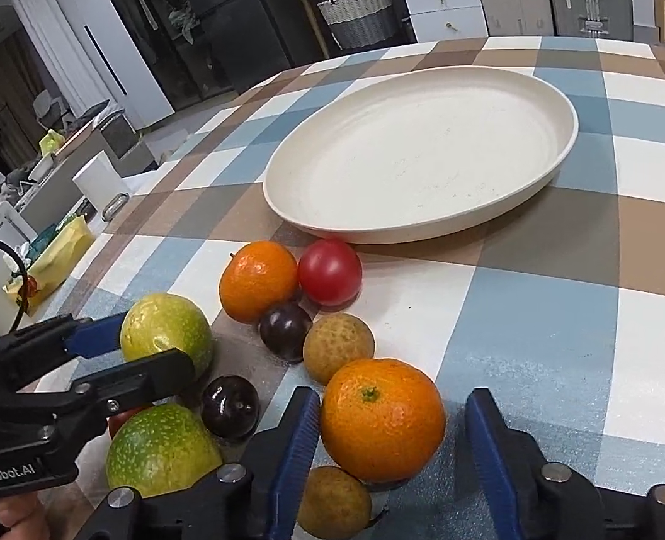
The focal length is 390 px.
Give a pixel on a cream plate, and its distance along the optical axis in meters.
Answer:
(424,153), 0.233 meters

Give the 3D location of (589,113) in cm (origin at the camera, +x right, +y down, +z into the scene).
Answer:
(17.4, -11.6, 21.1)

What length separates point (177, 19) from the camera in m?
2.260

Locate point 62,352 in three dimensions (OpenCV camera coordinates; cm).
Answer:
(-14.8, 3.9, 16.8)

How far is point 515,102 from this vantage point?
0.231m

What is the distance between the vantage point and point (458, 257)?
0.557ft

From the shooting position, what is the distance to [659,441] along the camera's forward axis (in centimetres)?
8.1

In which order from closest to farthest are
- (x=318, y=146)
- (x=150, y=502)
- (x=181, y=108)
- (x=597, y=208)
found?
(x=150, y=502) → (x=597, y=208) → (x=318, y=146) → (x=181, y=108)

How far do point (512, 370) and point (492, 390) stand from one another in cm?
1.1

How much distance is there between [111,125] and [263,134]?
1720 millimetres

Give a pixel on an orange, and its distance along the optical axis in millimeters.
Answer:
(383, 418), 101 millimeters

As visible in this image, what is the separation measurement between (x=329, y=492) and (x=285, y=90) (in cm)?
50.2

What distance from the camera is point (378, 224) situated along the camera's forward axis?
7.97 inches

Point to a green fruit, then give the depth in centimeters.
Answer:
(163, 449), 11.7 centimeters

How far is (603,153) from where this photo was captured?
0.180 m

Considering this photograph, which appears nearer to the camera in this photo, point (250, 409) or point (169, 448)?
point (169, 448)

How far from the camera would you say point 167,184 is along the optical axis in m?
0.420

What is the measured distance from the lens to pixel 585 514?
5.0 cm

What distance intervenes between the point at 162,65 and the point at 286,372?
342.6 cm
